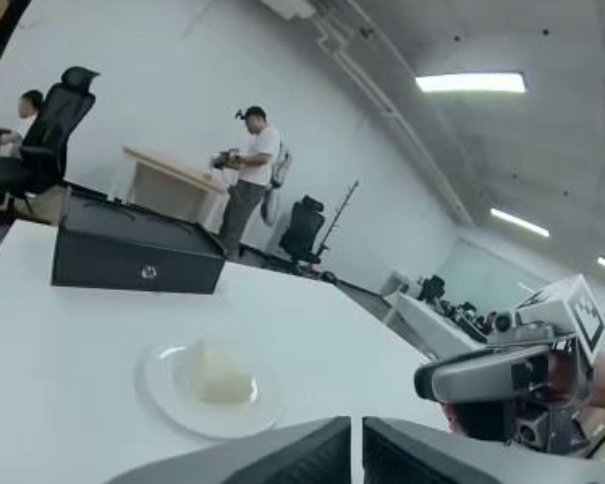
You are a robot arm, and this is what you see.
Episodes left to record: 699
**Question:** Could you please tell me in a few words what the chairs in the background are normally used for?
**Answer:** Sitting on

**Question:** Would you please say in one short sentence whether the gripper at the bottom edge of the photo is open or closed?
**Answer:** The gripper looks closed, with its two fingertips almost touching.

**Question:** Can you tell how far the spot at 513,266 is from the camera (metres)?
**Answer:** 3.86 meters.

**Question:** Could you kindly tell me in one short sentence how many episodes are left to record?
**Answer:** There are 699 episodes left to record.

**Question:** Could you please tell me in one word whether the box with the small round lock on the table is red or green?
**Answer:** Black

